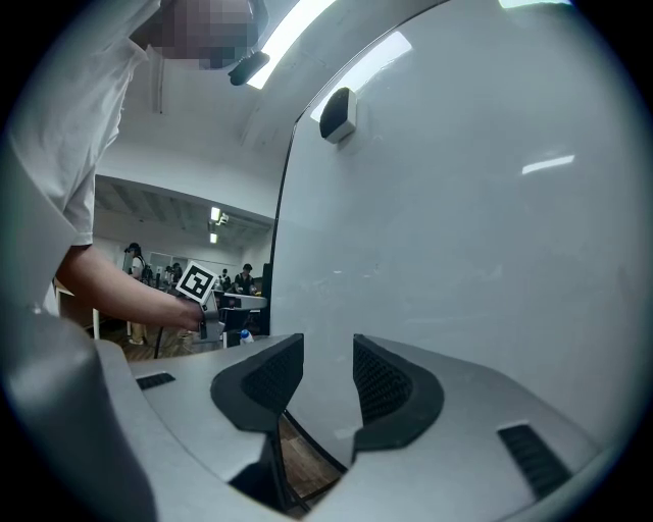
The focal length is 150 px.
Do you think the spot at pixel [274, 167] or the spot at pixel [398, 244] is closer to the camera? Reply in plain English. Answer: Looking at the spot at pixel [274, 167] and the spot at pixel [398, 244], what sits nearer the lens is the spot at pixel [398, 244].
